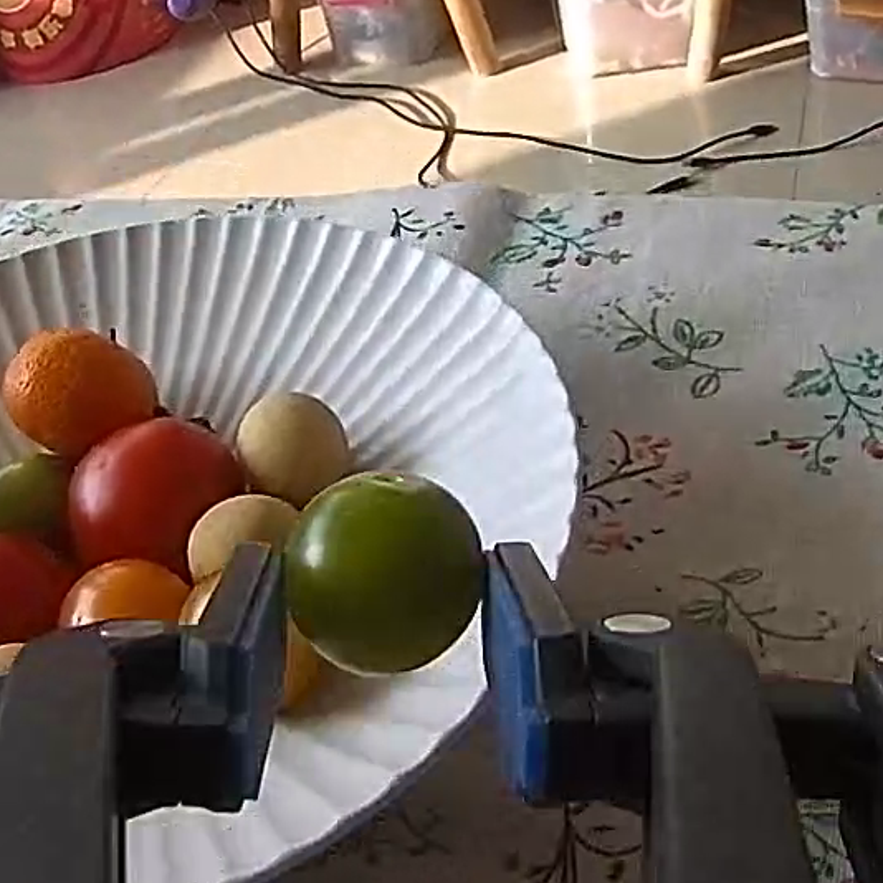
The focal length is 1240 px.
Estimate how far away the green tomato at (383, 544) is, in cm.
14.7
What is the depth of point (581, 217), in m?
0.367
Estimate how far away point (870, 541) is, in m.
0.248
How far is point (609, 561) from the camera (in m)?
0.261
